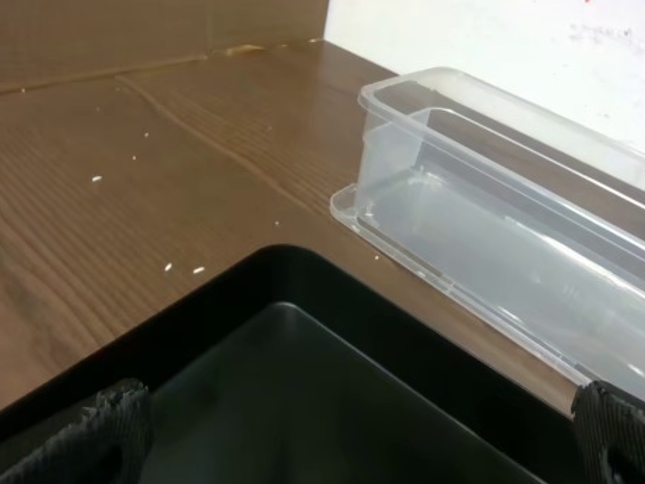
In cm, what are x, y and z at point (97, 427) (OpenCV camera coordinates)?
(-3.7, 3.1, 7.9)

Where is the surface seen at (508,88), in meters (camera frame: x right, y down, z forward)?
(0.229, -0.189, 0.541)

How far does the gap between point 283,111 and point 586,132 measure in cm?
29.7

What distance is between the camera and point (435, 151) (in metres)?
0.280

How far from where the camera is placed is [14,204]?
0.326 metres

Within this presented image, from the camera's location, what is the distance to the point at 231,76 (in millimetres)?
540

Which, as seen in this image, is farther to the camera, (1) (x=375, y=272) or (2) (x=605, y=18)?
(2) (x=605, y=18)

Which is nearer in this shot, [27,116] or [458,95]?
[458,95]

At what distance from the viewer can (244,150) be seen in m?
0.420

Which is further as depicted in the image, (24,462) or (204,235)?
(204,235)

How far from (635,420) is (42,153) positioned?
420 mm

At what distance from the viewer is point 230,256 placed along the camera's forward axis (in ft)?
1.028

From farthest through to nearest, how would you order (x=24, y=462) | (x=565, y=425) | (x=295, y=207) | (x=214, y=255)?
1. (x=295, y=207)
2. (x=214, y=255)
3. (x=565, y=425)
4. (x=24, y=462)

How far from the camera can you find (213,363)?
24.9 cm

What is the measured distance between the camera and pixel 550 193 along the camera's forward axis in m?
0.245

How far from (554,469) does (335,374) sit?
0.120 m

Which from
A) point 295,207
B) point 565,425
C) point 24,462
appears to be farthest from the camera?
point 295,207

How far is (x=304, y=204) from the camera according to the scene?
1.211ft

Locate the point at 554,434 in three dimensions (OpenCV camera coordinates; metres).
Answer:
(0.110, 0.091, 0.204)

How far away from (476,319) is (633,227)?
149 millimetres

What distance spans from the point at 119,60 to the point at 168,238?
0.284m

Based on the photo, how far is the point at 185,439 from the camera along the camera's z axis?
0.711ft

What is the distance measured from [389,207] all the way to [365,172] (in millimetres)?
31
